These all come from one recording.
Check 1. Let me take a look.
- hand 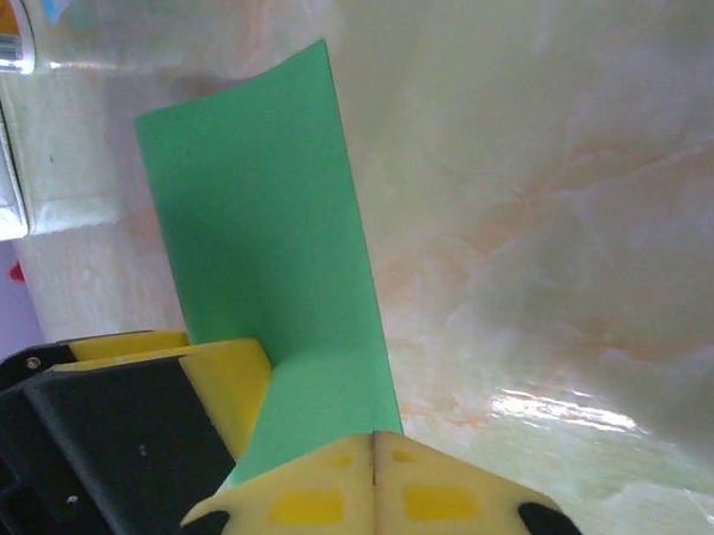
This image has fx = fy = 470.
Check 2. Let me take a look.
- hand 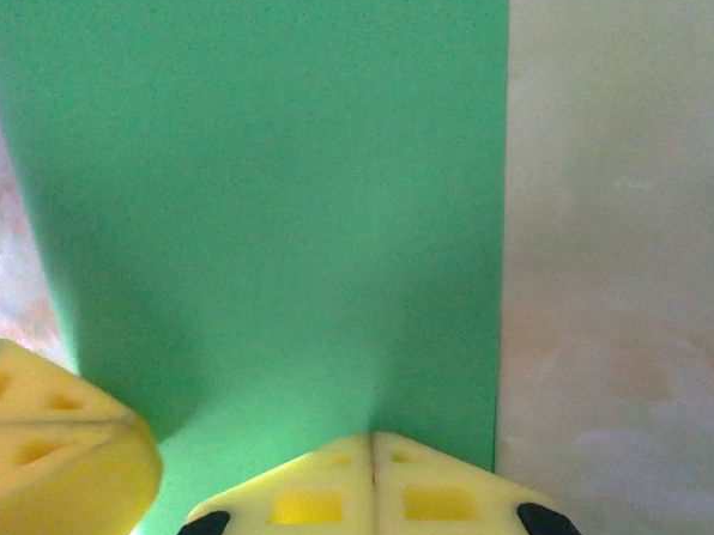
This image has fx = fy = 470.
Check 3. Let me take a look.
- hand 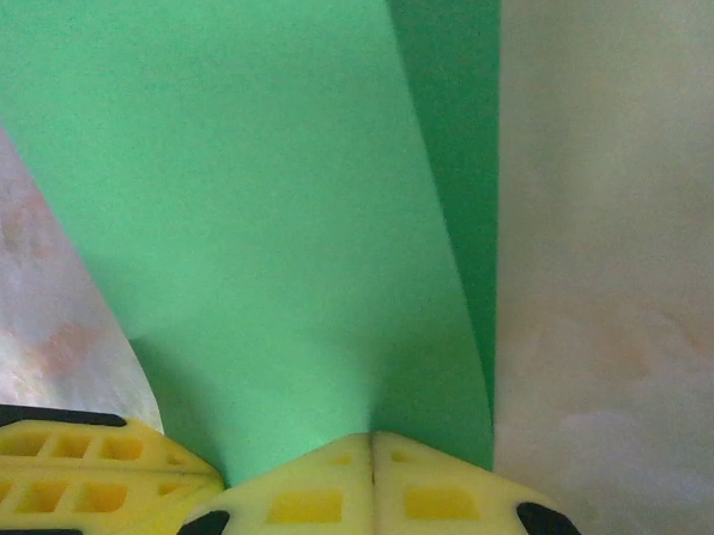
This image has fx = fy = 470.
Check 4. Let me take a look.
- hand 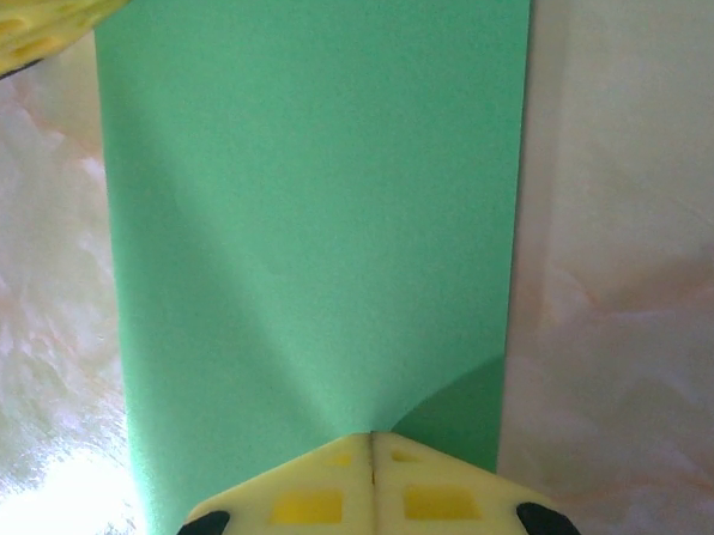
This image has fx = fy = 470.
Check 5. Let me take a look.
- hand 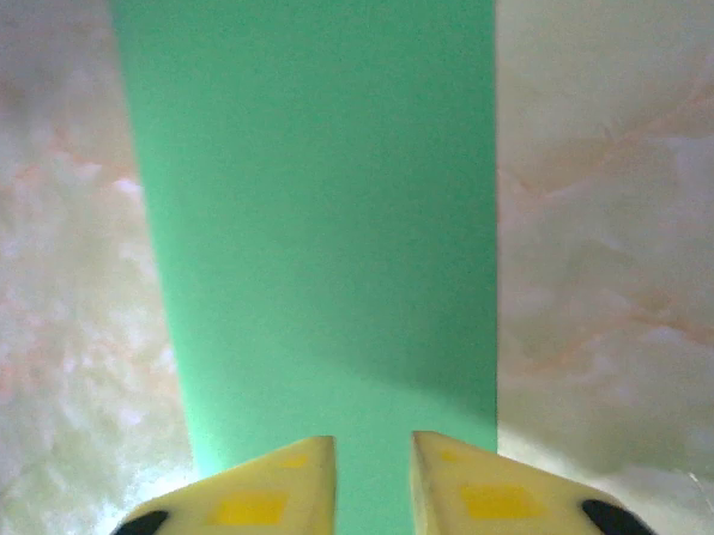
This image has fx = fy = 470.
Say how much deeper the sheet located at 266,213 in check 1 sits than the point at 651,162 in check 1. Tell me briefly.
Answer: 8.4cm more distance.
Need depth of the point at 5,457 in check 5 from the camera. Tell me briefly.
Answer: That's 25.7cm.
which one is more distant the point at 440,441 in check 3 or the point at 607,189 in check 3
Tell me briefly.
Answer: The point at 440,441 in check 3 sits farther back.
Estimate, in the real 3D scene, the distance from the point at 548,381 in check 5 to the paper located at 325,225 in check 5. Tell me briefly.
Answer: Close to 5.9cm.
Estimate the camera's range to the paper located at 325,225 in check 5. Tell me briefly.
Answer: About 11.1cm.
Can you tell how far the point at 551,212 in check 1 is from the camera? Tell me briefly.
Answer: I'd say 9.2cm.
